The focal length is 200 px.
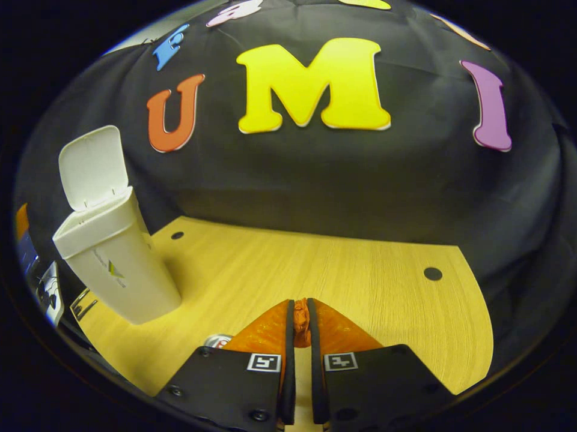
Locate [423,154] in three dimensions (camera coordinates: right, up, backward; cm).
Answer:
(30.5, 16.5, -34.3)

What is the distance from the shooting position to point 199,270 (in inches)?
19.89

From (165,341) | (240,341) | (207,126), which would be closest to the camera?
(240,341)

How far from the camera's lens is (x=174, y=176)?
24.13 inches

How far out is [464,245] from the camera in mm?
447

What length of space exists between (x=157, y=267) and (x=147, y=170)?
0.583m

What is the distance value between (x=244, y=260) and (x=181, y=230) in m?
0.372

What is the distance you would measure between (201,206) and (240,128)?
14.62 inches

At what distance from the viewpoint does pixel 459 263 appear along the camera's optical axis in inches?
16.15

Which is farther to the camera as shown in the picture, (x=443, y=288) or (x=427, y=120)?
(x=443, y=288)

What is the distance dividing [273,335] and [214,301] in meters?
0.393

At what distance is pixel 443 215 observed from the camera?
1.388ft

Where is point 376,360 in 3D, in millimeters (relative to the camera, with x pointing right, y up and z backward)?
(35, -68, -51)

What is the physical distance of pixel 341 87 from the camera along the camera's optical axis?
12.74 inches

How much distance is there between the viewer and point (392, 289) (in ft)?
1.283

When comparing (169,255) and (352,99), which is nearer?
(352,99)

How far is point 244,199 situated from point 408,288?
548mm

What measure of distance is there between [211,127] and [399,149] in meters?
0.490

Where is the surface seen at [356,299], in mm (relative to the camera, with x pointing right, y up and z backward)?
(153, -219, -385)

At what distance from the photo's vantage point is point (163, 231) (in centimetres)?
71.7

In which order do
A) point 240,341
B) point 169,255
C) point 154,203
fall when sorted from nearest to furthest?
point 240,341 < point 169,255 < point 154,203

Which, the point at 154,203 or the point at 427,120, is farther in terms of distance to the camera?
the point at 154,203

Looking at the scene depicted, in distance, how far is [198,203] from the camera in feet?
2.190
